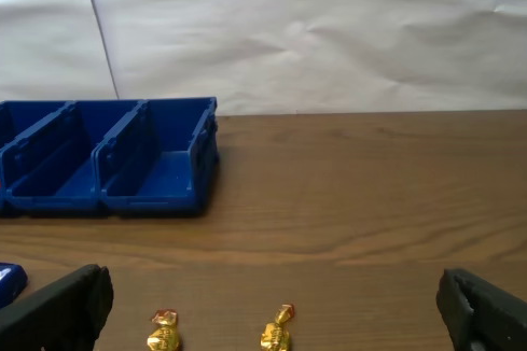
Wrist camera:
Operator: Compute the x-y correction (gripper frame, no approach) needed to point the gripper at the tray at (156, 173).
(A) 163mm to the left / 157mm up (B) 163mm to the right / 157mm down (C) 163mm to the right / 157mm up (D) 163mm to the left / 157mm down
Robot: (D)
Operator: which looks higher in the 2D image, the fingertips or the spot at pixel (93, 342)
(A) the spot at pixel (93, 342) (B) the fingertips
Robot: (B)
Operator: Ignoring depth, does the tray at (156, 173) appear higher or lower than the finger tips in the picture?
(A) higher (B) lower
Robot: (A)
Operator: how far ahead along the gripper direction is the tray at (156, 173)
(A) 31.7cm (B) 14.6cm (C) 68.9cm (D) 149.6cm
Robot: (A)
